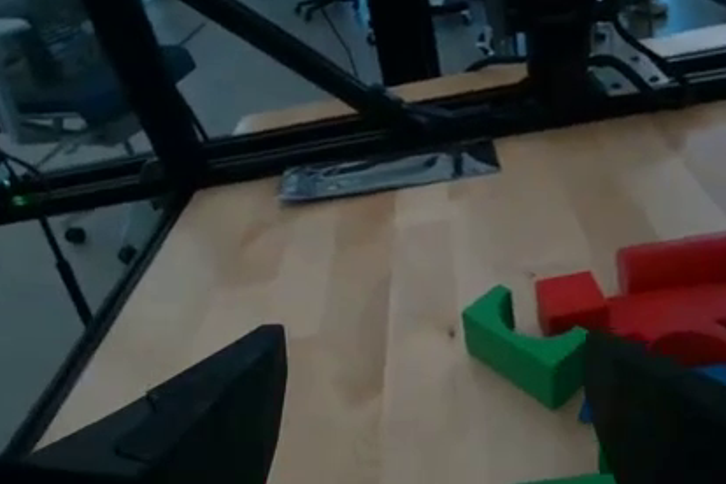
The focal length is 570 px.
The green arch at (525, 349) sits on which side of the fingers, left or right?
right
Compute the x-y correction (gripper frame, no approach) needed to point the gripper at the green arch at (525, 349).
0.058 meters right, then 0.081 meters down
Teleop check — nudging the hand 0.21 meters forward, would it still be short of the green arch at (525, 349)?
Nope
